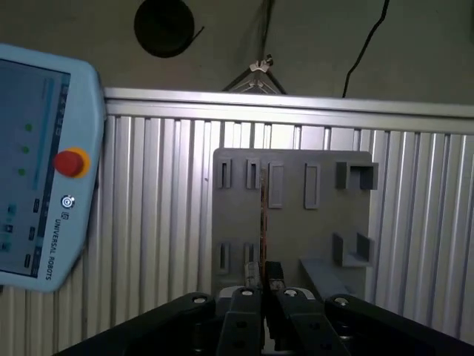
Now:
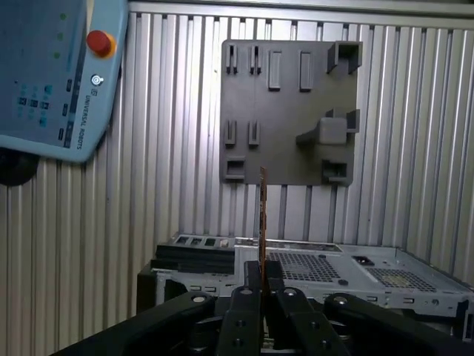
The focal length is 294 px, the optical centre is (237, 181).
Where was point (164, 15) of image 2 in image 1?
[146, 117]
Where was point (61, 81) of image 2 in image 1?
[27, 200]
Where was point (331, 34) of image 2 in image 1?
[340, 140]
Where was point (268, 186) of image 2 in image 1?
hidden
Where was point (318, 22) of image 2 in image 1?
[325, 126]
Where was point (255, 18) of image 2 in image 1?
[253, 122]
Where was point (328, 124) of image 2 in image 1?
hidden
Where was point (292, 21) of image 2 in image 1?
[295, 124]
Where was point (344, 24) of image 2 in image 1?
[355, 128]
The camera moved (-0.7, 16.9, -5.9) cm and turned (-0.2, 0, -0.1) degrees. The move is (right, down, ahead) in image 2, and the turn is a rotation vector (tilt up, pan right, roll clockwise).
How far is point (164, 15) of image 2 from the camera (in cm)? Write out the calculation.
Same point in image 1: (146, 117)
Lens distortion: small
Without the rotation = (146, 117) rotated by (0.2, 0, 0.1) degrees = (146, 116)
Parallax in y = 116 - 15 = 101 px
Pixels from centre = 116 - 181 = -65 px
Depth = (focal length * move down - pixels from centre * move ahead) / parallax = (294 * 16.9 - (-65) * (-5.9)) / 101 = (4968.6 - 383.5) / 101 = 4585.1 / 101 = 45.4 cm
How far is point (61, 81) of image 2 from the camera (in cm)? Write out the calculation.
Same point in image 1: (27, 200)
Lens distortion: small
Without the rotation = (27, 200) rotated by (0.2, 0, 0.1) degrees = (27, 199)
Parallax in y = 199 - 81 = 118 px
Pixels from centre = 199 - 181 = 18 px
Depth = (focal length * move down - pixels from centre * move ahead) / parallax = (294 * 16.9 - 18 * (-5.9)) / 118 = (4968.6 - (-106.2)) / 118 = 5074.8 / 118 = 43.0 cm
